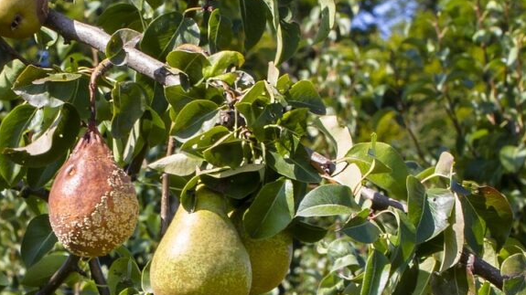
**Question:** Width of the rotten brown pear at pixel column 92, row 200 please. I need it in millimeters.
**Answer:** approx. 63 mm

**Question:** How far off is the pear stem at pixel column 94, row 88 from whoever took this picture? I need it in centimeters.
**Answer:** approx. 102.9 cm

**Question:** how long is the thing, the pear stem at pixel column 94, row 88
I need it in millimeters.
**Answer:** approx. 51 mm

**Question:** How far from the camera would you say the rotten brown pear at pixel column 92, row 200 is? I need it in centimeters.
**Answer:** approx. 99.3 cm

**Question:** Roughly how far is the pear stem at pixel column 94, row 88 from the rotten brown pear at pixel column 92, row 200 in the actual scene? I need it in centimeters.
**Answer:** approx. 9.0 cm

